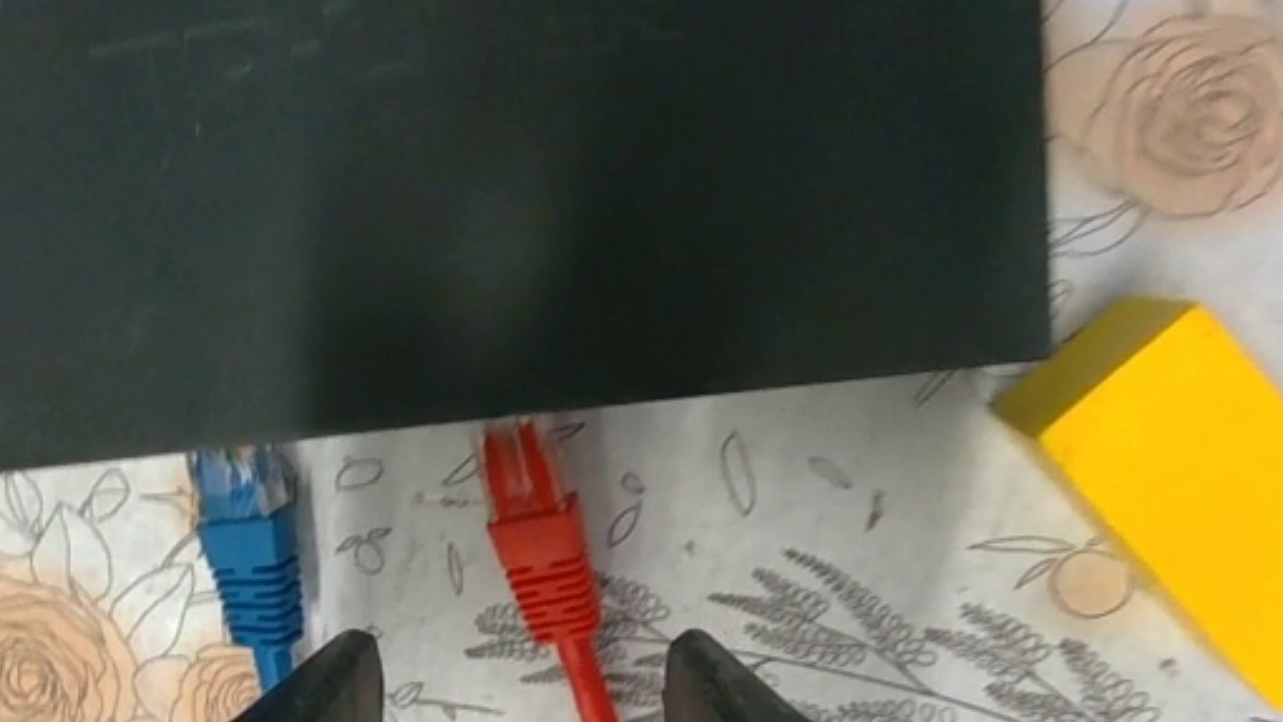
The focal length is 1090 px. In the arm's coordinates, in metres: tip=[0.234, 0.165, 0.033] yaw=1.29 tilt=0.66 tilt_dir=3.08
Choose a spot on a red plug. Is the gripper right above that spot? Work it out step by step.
Red plug: at (529, 529)
Spot straight below the gripper: (543, 606)
Offset right in the picture ≈ -0.002 m
Offset up in the picture ≈ 0.012 m
Picture right, in the arm's axes = (cos(yaw), sin(yaw)) = (cos(1.29), sin(1.29)) = (0.277, 0.961)
Picture up, in the arm's axes = (-sin(yaw), cos(yaw)) = (-0.961, 0.277)
Move = offset right × picture right + offset up × picture up = -0.002 × (0.277, 0.961) + 0.012 × (-0.961, 0.277) = (-0.012, 0.001) m
Target = tip + move = (0.234, 0.165) + (-0.012, 0.001) = (0.222, 0.166) m
Length of the move = √((-0.012)² + 0.001²) = 0.012 m
Lined up (within 0.02 m)? 0.012 < 0.02, so yes
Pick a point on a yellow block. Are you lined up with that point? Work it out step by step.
Yellow block: at (1226, 496)
Spot straight below the gripper: (543, 606)
Offset right in the picture ≈ 0.088 m
Offset up in the picture ≈ 0.022 m
Picture right, in the arm's axes = (cos(yaw), sin(yaw)) = (cos(1.29), sin(1.29)) = (0.277, 0.961)
Picture up, in the arm's axes = (-sin(yaw), cos(yaw)) = (-0.961, 0.277)
Move = offset right × picture right + offset up × picture up = 0.088 × (0.277, 0.961) + 0.022 × (-0.961, 0.277) = (0.003, 0.091) m
Target = tip + move = (0.234, 0.165) + (0.003, 0.091) = (0.237, 0.256) m
Length of the move = √(0.003² + 0.091²) = 0.091 m
Lined up (within 0.02 m)? 0.091 ≥ 0.02, so no
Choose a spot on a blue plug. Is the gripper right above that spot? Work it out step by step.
Blue plug: at (250, 534)
Spot straight below the gripper: (543, 606)
Offset right in the picture ≈ -0.044 m
Offset up in the picture ≈ 0.012 m
Picture right, in the arm's axes = (cos(yaw), sin(yaw)) = (cos(1.29), sin(1.29)) = (0.277, 0.961)
Picture up, in the arm's axes = (-sin(yaw), cos(yaw)) = (-0.961, 0.277)
Move = offset right × picture right + offset up × picture up = -0.044 × (0.277, 0.961) + 0.012 × (-0.961, 0.277) = (-0.024, -0.039) m
Target = tip + move = (0.234, 0.165) + (-0.024, -0.039) = (0.210, 0.126) m
Length of the move = √((-0.024)² + (-0.039)²) = 0.046 m
Lined up (within 0.02 m)? 0.046 ≥ 0.02, so no
